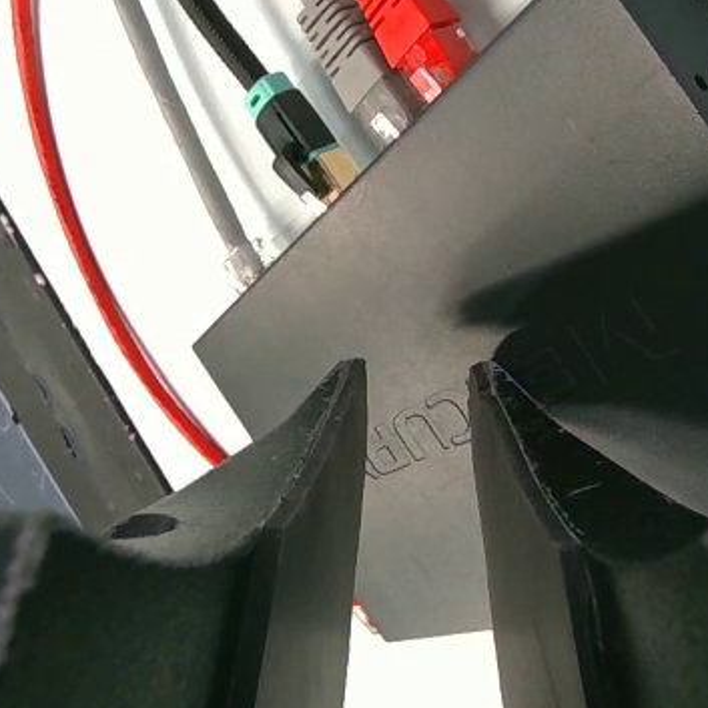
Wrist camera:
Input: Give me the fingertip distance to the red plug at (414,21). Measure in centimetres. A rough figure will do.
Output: Close to 7 cm.
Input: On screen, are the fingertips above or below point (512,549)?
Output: The fingertips appear above point (512,549) in the picture.
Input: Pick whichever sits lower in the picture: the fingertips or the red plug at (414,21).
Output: The fingertips are lower in the picture.
